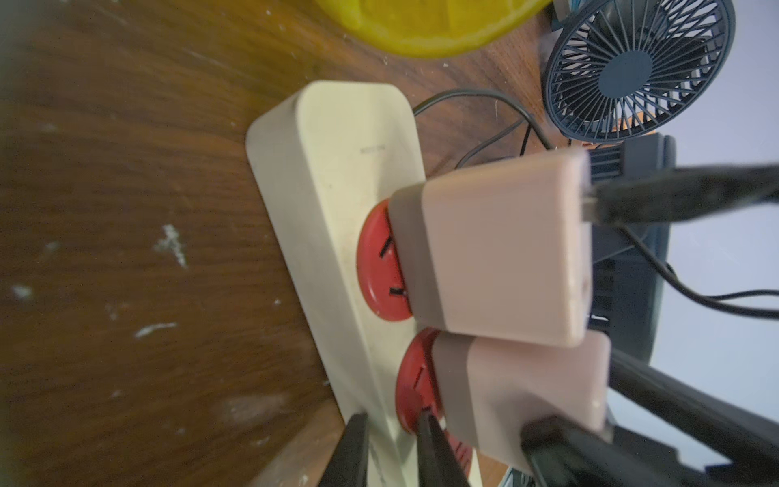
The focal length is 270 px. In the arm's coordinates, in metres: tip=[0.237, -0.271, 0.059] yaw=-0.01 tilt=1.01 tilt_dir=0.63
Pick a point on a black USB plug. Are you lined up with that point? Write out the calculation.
Black USB plug: at (657, 198)
Going straight down, the gripper lands at: (389, 419)
Gap right in the picture ≈ -0.001 m
Gap up in the picture ≈ 0.060 m
Picture right, in the arm's axes = (cos(yaw), sin(yaw)) = (cos(-0.01), sin(-0.01)) = (1.000, -0.010)
Picture up, in the arm's axes = (-sin(yaw), cos(yaw)) = (0.010, 1.000)
Move = gap right × picture right + gap up × picture up = -0.001 × (1.000, -0.010) + 0.060 × (0.010, 1.000) = (0.000, 0.060) m
Goal = tip + move = (0.237, -0.271) + (0.000, 0.060) = (0.237, -0.211) m
Length of the move = √(0.000² + 0.060²) = 0.060 m
Lined up (within 0.02 m)? 0.060 ≥ 0.02, so no
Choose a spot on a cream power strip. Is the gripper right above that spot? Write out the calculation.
Cream power strip: at (337, 168)
Going straight down, the gripper lands at: (389, 419)
Gap right in the picture ≈ -0.028 m
Gap up in the picture ≈ 0.073 m
Picture right, in the arm's axes = (cos(yaw), sin(yaw)) = (cos(-0.01), sin(-0.01)) = (1.000, -0.010)
Picture up, in the arm's axes = (-sin(yaw), cos(yaw)) = (0.010, 1.000)
Move = gap right × picture right + gap up × picture up = -0.028 × (1.000, -0.010) + 0.073 × (0.010, 1.000) = (-0.027, 0.073) m
Goal = tip + move = (0.237, -0.271) + (-0.027, 0.073) = (0.210, -0.198) m
Length of the move = √((-0.027)² + 0.073²) = 0.078 m
Lined up (within 0.02 m)? 0.078 ≥ 0.02, so no
